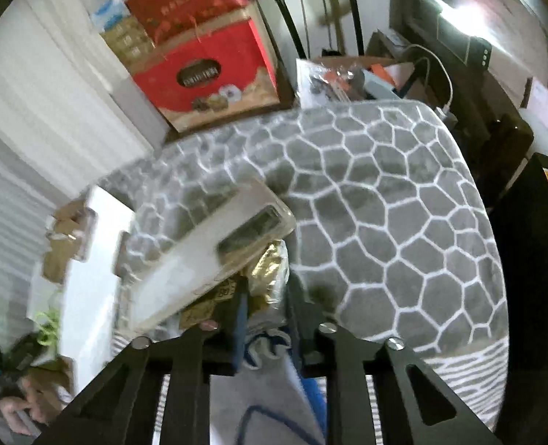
| camera distance the surface at (272, 78) minus the surface at (345, 250) (centimeters) | 32.5 |
| distant one of the surface at (195, 309), the surface at (206, 189) | surface at (206, 189) |
| measured depth of the surface at (80, 294) (centimeters) | 14.1 |
| nearest to cam (the surface at (150, 217)|the surface at (423, 232)) | surface at (423, 232) |
| the surface at (150, 217) to the surface at (272, 78) dist (centimeters) | 45.3 |
